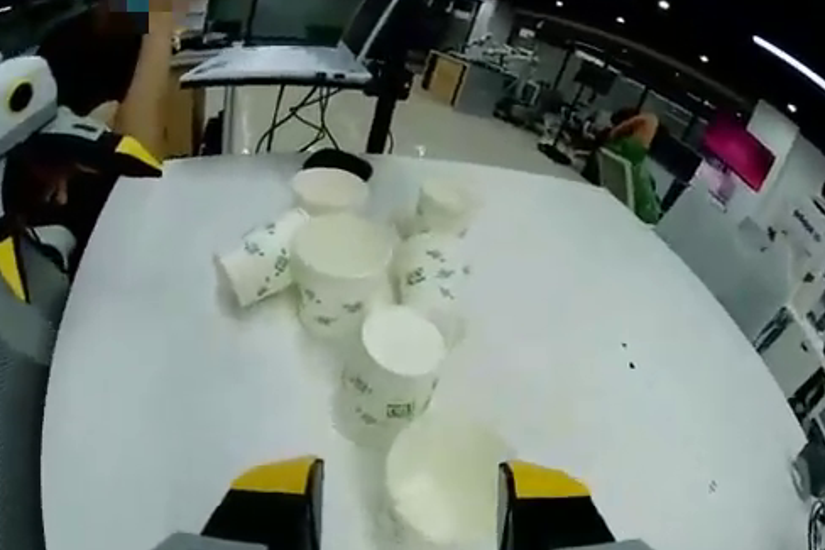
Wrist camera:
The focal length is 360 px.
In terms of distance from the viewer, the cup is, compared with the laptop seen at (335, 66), closer.
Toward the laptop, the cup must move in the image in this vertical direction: up.
